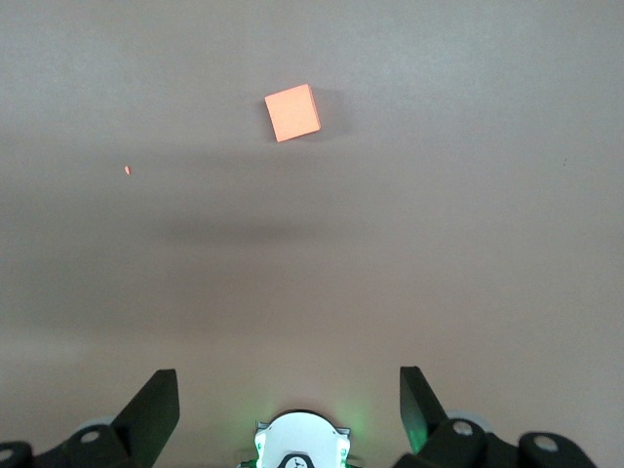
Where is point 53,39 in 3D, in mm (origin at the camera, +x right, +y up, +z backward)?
(-381, 286, -545)

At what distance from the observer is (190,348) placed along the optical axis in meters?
0.708

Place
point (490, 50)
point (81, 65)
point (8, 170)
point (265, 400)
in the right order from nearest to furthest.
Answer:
point (490, 50) < point (81, 65) < point (8, 170) < point (265, 400)

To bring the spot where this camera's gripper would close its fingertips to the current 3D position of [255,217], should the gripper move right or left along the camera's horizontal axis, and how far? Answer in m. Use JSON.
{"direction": "left", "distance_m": 0.084}

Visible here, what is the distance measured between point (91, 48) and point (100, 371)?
588 millimetres

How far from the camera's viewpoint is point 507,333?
64.7 cm

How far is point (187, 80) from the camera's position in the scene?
0.550 meters

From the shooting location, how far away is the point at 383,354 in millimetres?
680

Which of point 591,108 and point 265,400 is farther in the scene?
point 265,400

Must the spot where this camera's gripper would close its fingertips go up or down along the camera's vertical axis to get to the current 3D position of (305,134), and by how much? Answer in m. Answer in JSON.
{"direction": "up", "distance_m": 0.211}

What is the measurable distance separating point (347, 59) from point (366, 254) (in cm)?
29.5

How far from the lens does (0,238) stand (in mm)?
660

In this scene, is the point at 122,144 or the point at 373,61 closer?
the point at 373,61

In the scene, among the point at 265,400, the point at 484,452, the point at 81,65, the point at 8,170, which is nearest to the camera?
the point at 484,452

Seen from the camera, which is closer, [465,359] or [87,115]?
[87,115]

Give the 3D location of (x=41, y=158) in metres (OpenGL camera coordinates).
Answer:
(-0.443, 0.125, -0.606)

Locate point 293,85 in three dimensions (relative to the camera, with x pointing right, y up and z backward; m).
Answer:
(-0.030, 0.216, -0.542)

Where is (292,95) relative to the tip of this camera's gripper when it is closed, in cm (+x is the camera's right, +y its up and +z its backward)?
(-1.9, 24.4, -33.1)

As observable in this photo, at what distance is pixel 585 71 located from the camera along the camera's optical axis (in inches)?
19.94

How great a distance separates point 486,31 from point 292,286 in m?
0.471

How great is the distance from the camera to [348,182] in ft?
1.911

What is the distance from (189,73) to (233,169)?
0.492 ft

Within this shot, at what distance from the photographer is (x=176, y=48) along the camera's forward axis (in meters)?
0.537

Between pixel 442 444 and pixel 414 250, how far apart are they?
528 millimetres

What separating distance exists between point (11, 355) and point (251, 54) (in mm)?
746

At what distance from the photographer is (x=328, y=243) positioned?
617 millimetres

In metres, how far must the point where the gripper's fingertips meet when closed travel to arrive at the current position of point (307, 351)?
0.548
